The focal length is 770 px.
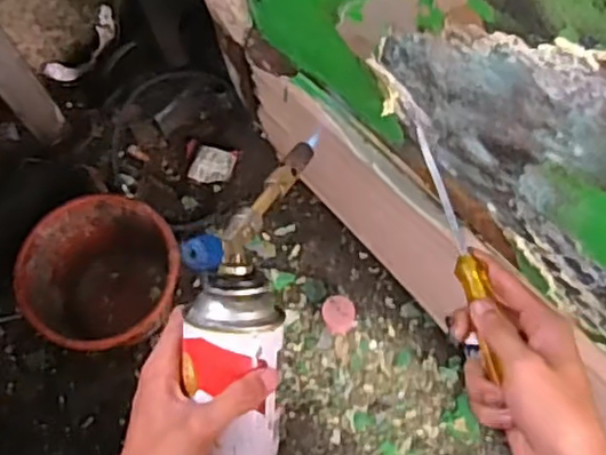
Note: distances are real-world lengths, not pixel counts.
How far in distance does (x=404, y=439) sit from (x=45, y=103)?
2.992ft

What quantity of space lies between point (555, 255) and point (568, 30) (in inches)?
9.15

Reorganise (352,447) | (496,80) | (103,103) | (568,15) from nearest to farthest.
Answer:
1. (568,15)
2. (496,80)
3. (352,447)
4. (103,103)

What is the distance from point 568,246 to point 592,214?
0.06 m

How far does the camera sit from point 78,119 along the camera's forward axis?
1.56m

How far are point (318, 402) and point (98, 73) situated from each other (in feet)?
2.65

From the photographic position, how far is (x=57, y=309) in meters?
1.42

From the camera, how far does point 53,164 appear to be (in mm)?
1496

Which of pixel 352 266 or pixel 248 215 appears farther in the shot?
pixel 352 266

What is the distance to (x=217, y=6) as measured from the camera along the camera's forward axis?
2.482 ft

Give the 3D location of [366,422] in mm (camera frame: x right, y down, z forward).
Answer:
(117, 360, 1402)

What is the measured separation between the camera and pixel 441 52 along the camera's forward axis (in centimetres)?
49.0

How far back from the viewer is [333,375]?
1431 millimetres

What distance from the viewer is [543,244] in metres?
0.58

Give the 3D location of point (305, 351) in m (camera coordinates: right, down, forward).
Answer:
(0.006, 0.237, 1.455)

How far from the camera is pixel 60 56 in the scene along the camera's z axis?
5.132 feet

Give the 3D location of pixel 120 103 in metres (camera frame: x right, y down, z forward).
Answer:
(-0.355, -0.241, 1.498)

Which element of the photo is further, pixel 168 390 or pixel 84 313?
pixel 84 313

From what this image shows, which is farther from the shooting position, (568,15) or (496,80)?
(496,80)

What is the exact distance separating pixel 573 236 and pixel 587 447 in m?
0.16

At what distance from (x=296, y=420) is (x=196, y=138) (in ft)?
1.98

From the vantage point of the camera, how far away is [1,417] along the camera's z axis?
1.41 meters

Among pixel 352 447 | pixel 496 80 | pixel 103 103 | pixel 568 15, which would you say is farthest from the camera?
pixel 103 103
